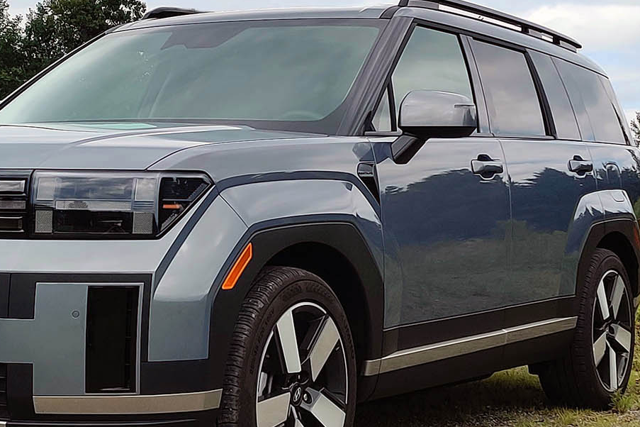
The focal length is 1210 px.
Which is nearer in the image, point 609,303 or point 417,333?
point 417,333

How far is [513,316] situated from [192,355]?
2.44 m

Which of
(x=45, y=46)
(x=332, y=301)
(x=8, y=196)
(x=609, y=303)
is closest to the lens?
(x=8, y=196)

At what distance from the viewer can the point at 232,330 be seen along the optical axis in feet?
12.8

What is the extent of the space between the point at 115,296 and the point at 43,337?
0.25m

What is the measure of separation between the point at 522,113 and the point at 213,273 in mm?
2850

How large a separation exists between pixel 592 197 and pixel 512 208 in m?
1.11

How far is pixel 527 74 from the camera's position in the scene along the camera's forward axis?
6.45 metres

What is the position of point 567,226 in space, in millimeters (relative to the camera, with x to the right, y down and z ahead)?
(1248, 66, 6316)

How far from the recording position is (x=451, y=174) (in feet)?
17.1

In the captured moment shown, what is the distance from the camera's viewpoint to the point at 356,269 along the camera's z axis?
179 inches

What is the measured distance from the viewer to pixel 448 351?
5.31 meters

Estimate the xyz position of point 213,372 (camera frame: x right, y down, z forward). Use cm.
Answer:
(-34, 50, 381)

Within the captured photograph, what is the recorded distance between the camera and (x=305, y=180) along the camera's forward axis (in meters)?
4.34

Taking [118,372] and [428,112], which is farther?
[428,112]

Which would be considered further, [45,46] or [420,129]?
[45,46]

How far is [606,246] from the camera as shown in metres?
7.01

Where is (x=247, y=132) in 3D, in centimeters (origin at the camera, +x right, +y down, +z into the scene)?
(-27, -30, 453)

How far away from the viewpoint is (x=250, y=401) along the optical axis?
13.1ft

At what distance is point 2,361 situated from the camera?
11.8 ft

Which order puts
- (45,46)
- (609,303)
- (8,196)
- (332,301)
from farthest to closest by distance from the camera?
(45,46)
(609,303)
(332,301)
(8,196)

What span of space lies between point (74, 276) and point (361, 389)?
1.53 m

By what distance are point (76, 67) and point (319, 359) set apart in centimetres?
213
